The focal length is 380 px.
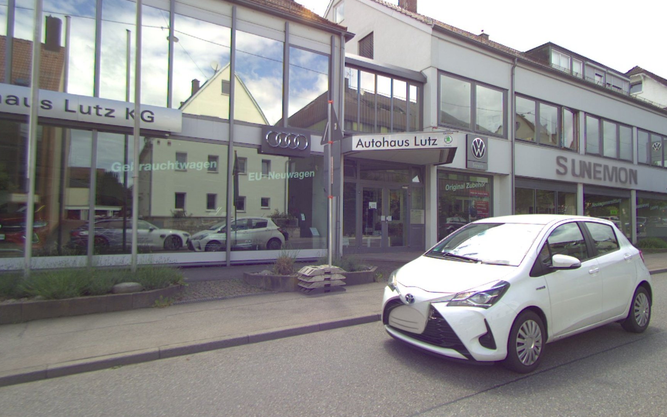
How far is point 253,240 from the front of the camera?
10770 millimetres

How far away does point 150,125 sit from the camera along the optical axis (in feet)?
27.1

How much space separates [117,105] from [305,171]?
15.6 feet

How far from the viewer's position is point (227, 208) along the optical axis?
30.8 feet

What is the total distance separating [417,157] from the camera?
41.1ft

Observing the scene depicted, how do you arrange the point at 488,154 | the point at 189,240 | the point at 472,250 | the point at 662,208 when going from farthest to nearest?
1. the point at 662,208
2. the point at 189,240
3. the point at 488,154
4. the point at 472,250

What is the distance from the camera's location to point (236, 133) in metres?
9.50

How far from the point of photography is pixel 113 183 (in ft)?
69.8

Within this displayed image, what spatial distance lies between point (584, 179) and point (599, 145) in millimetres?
3256

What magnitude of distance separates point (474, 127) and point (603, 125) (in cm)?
1043

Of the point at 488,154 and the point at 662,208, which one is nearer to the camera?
the point at 488,154

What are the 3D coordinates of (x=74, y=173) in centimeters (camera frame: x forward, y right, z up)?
(2025, -1402, 179)

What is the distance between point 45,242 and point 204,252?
3.12 meters

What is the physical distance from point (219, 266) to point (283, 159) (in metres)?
5.91

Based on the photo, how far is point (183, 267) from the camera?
8306 mm

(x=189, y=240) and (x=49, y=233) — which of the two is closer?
(x=49, y=233)

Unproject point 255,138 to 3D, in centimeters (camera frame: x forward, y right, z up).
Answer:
(975, -202, 173)

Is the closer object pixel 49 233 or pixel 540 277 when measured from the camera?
pixel 540 277

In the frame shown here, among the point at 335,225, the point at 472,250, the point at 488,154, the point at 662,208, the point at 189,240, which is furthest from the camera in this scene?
the point at 662,208

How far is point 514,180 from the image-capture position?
1569 cm

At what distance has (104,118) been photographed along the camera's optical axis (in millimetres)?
7814

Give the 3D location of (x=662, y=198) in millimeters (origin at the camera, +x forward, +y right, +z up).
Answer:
(23756, 20274, 592)

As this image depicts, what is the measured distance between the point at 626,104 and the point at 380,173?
15638 millimetres
